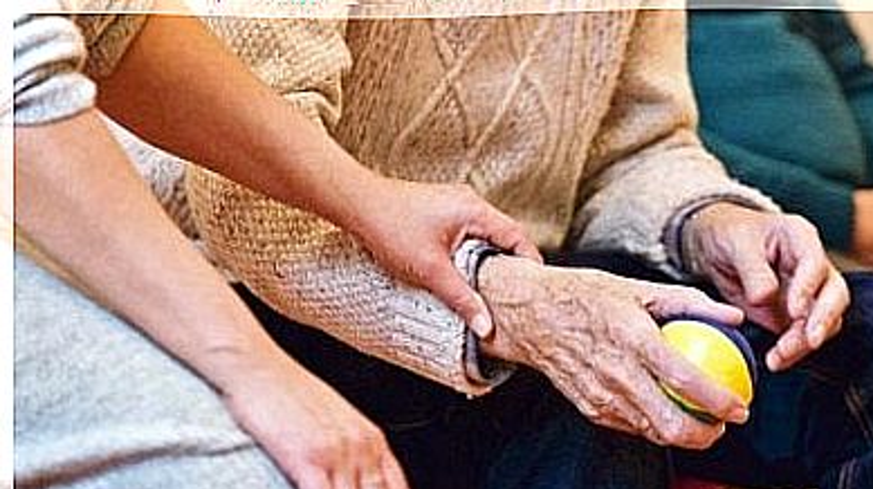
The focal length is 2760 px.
Input: Please give distance of the knitted sweater sleeve near (x=313, y=243) from the light gray sleeve near (x=48, y=70). (Unit: m) Number only.
Output: 0.26
Input: I need to know which is nearer the camera, the dark trousers near (x=793, y=438) or the light gray sleeve near (x=48, y=70).
Output: light gray sleeve
Input: Give me the difference in range between the spot at (x=690, y=50) and the spot at (x=16, y=324), the first being farther. (Unit: m) Number only.
Output: 0.34
Input: Find the distance between the knitted sweater sleeve near (x=313, y=243) and the camera. (Unit: m) Number only.
Output: 1.88
